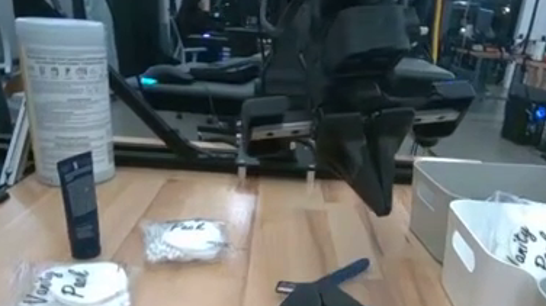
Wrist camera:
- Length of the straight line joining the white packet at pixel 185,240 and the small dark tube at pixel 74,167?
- 12.3 centimeters.
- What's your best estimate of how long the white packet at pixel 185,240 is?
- 8.3 centimeters.
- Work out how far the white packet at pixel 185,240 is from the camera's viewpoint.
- 47.0 centimeters.
